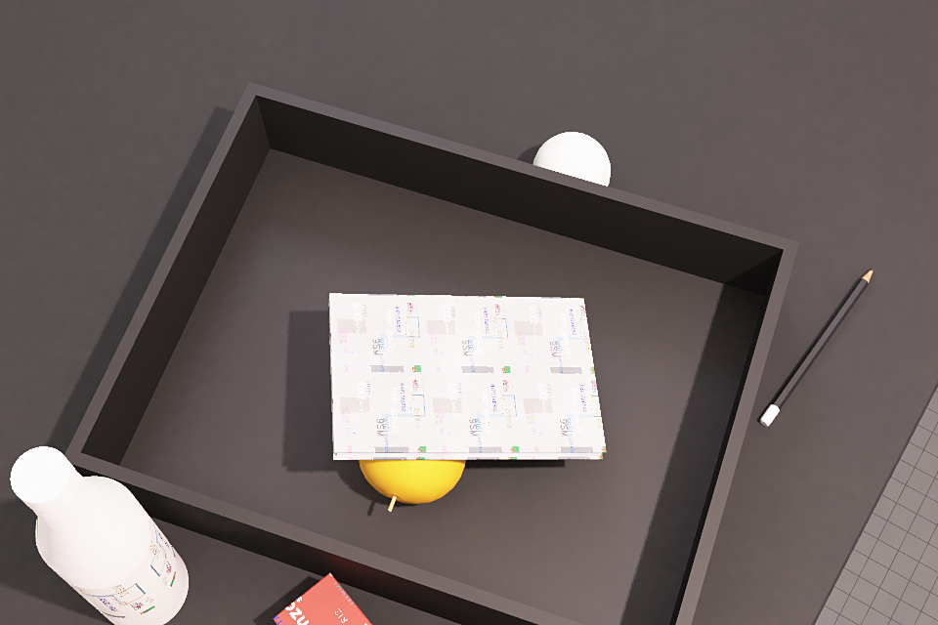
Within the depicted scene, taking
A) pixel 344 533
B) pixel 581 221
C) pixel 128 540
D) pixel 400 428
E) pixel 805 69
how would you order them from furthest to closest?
1. pixel 805 69
2. pixel 581 221
3. pixel 344 533
4. pixel 400 428
5. pixel 128 540

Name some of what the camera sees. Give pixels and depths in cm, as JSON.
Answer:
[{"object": "bottle", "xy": [101, 540], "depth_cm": 76.7}, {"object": "pencil", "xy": [816, 350], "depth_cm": 97.6}]

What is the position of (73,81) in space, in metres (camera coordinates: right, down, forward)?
(-0.308, -0.180, 1.089)

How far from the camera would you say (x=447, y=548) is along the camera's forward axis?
3.033ft

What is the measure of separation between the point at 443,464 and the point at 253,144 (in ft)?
0.954

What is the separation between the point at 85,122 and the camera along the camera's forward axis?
107.3cm

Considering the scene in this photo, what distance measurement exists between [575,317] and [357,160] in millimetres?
212

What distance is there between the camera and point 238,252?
1020mm

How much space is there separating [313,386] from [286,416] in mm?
28

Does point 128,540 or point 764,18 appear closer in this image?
point 128,540

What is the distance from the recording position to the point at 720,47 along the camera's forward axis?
1.093m

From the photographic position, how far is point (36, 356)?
39.00 inches

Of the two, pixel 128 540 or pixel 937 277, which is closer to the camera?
pixel 128 540

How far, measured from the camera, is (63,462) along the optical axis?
28.07 inches

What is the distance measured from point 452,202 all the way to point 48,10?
37.2 centimetres

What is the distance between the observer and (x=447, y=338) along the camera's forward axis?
0.913 metres

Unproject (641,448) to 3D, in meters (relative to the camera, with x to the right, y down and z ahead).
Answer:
(0.117, 0.093, 0.952)

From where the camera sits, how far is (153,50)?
43.32 inches
